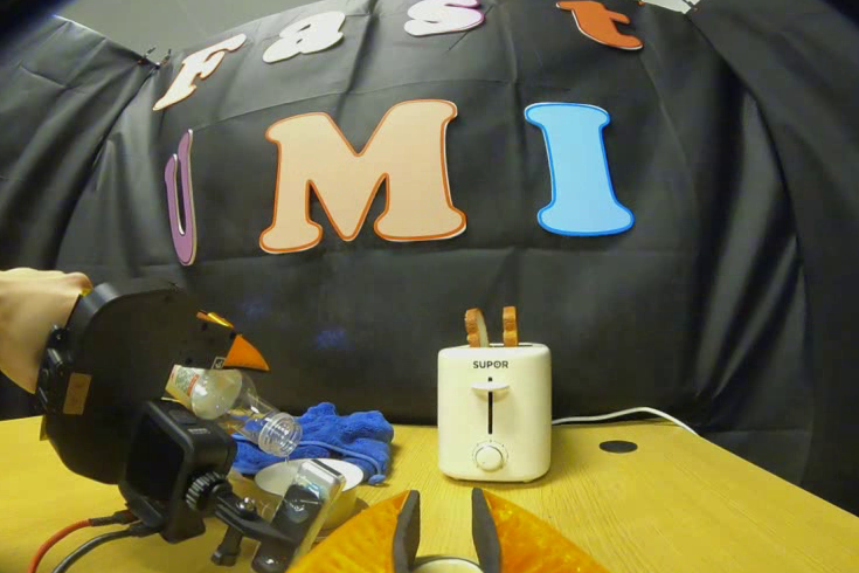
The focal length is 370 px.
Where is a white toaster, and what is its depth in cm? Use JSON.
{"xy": [492, 378], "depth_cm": 38.0}
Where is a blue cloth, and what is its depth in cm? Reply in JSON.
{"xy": [341, 436], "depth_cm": 42.0}
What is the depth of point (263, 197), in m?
0.611
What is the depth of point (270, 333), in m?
0.656
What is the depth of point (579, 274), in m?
0.578
